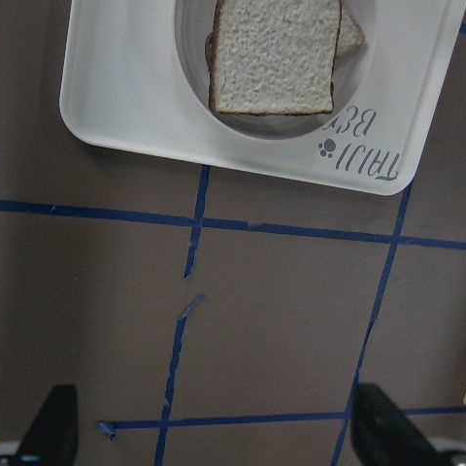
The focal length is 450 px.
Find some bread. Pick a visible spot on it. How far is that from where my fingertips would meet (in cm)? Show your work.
Where the fingertips would meet: at (210, 396), depth ~ 16.0 cm
Bread: at (273, 46), depth ~ 39.4 cm
Forward = object depth - fingertip depth = 39.4 - 16.0 = 23.4 cm
Right of the fingertips ~ 7.3 cm
Down from the fingertips ~ -22.3 cm
Distance = sqrt(forward**2 + right**2 + down**2) = sqrt(23.4**2 + 7.3**2 + (-22.3)**2) = 33.1 cm
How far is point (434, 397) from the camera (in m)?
0.609
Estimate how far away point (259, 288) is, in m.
0.487
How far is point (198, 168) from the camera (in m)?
0.439
